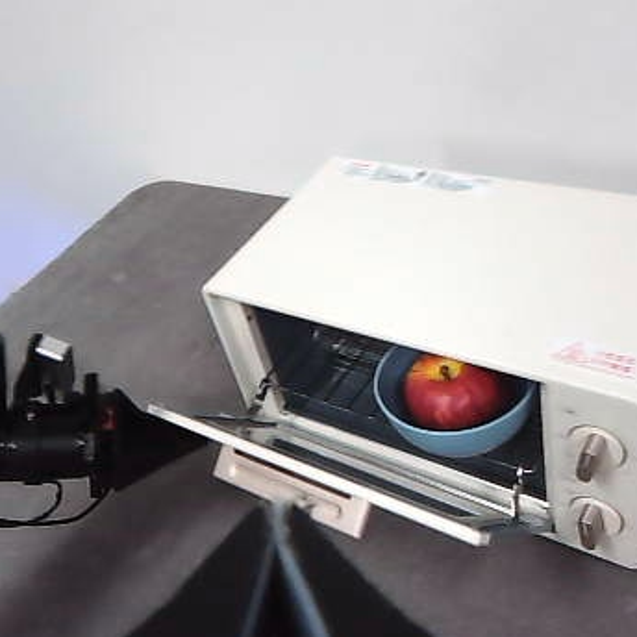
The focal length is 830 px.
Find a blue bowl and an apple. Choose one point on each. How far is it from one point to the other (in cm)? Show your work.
Blue bowl: at (480, 439), depth ≈ 61.2 cm
Apple: at (452, 395), depth ≈ 61.1 cm
Gap in the image plane ≈ 3.9 cm
Depth gap = 61.2 − 61.1 = 0.1 cm
Straight-line distance = √(gap in the image plane² + depth gap²) = √(3.9² + 0.1²) = 3.9 cm
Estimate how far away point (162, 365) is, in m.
0.933
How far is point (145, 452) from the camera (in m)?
0.672
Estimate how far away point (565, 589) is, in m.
0.635
